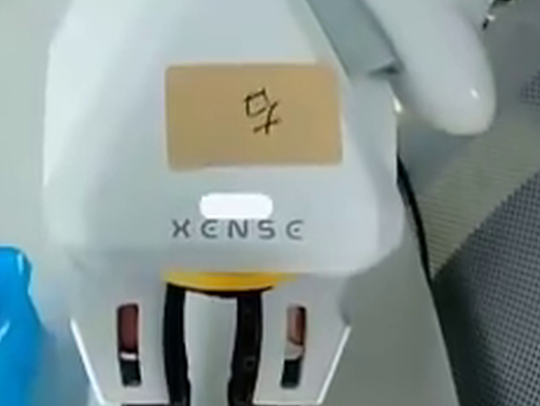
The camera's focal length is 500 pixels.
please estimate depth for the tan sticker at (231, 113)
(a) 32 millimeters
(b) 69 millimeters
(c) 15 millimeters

b

